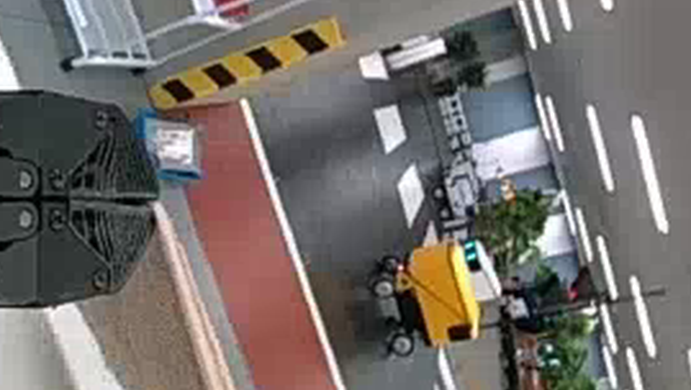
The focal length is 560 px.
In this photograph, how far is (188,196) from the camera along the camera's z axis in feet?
7.441

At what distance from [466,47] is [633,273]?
7396 mm

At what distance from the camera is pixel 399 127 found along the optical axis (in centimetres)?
820.9

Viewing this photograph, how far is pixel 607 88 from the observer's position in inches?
268.03

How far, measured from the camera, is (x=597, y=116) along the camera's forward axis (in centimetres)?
792.3

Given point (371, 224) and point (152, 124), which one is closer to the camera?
point (152, 124)

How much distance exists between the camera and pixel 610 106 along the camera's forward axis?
6989mm

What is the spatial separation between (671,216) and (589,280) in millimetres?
1195

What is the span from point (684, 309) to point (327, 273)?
454.7 centimetres

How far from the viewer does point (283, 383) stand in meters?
2.615

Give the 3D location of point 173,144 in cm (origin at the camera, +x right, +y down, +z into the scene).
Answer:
(-63.4, -18.5, 204.8)

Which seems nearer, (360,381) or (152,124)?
(152,124)

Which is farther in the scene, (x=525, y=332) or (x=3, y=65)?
(x=525, y=332)

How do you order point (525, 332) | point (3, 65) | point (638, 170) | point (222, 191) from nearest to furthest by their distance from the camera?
1. point (3, 65)
2. point (222, 191)
3. point (638, 170)
4. point (525, 332)

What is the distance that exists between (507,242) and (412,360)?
439.1 cm

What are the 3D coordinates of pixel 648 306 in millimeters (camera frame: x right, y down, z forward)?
(4263, 1572, 7792)

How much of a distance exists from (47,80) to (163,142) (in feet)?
1.463

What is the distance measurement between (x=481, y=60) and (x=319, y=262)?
1135.1 centimetres

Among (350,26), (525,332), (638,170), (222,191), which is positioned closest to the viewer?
(350,26)

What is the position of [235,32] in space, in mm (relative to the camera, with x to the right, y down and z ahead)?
(-401, -593, 2020)

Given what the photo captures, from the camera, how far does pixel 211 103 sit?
2.565 m

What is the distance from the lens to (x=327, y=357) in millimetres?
3214

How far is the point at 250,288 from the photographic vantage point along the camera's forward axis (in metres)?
2.563
